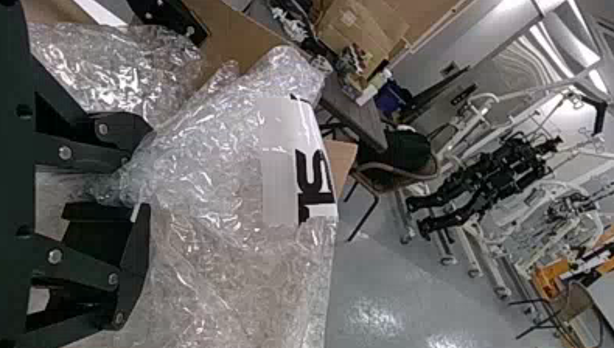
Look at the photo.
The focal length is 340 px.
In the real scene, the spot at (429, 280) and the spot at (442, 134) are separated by 160.6 cm, point to point.
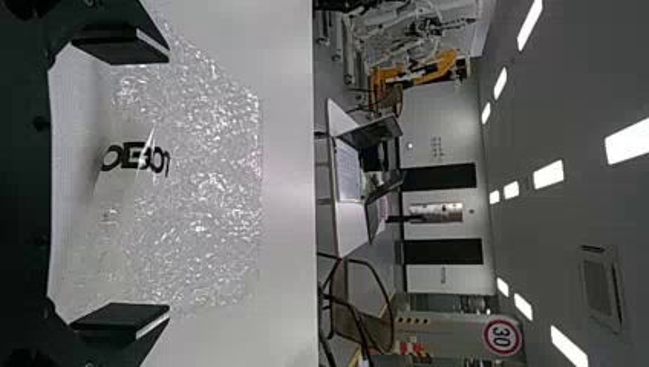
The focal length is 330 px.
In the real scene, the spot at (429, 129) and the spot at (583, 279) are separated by 464.2 cm, point to point.
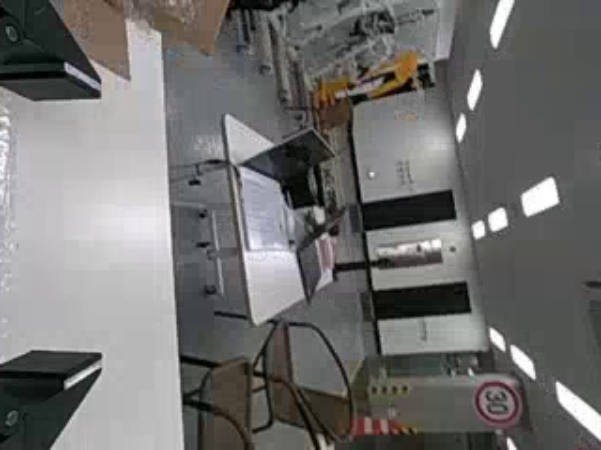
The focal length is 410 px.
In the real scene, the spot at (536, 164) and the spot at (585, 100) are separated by 131.4 cm, point to point.
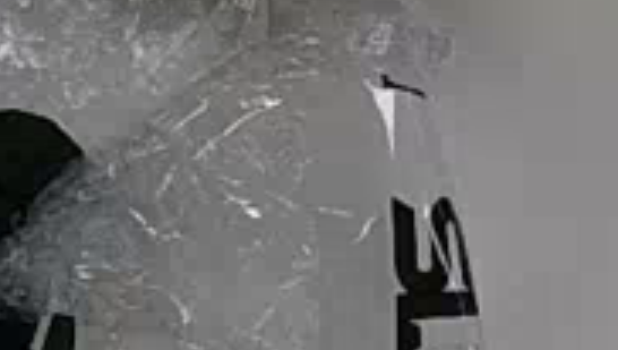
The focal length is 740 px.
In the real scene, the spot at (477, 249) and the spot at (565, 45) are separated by 13.3 cm, point to point.
